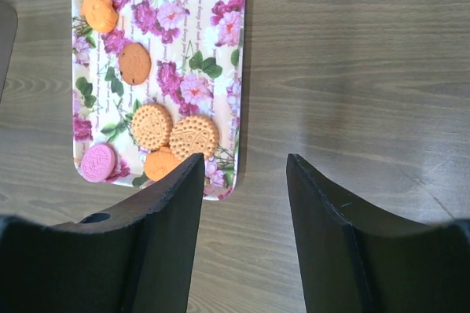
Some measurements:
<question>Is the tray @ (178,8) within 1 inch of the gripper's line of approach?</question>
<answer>No</answer>
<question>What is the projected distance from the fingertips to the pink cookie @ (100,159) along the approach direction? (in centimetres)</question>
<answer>Approximately 12.0 centimetres.</answer>
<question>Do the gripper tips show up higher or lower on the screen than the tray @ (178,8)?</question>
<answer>In the image, the gripper tips appear lower than the tray @ (178,8).</answer>
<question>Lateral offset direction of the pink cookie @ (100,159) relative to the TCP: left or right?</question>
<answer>Should be left.</answer>
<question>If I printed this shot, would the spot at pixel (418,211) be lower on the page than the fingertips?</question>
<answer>Yes.</answer>
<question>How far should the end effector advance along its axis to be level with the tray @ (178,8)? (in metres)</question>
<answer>Roughly 0.213 metres ahead of the tips.</answer>
